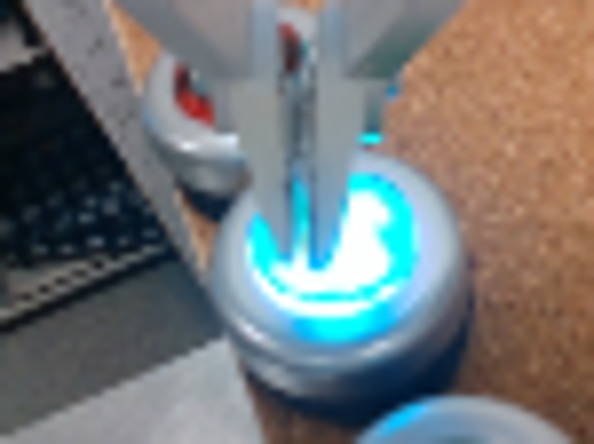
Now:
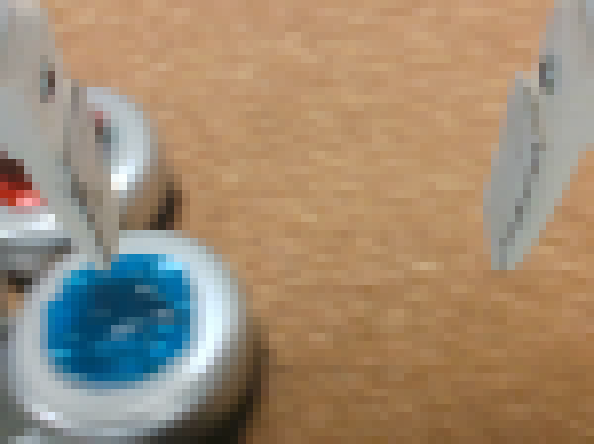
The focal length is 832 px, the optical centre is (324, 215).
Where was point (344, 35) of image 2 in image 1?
out of view
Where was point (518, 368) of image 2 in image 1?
out of view
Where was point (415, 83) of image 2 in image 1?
out of view
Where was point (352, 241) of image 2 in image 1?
[560, 176]
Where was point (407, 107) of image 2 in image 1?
out of view
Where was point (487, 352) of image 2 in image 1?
out of view
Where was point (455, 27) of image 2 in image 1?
out of view
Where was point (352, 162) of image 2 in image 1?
[556, 91]
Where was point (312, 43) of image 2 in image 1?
out of view
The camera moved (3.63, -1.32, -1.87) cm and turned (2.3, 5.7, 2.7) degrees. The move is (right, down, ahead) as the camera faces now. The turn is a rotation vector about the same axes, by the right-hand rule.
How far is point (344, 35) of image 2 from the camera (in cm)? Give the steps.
Same point in image 1: out of view, so can't triangulate
Depth ≈ 33.6 cm
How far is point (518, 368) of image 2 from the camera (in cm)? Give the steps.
Same point in image 1: out of view, so can't triangulate
Depth ≈ 24.4 cm
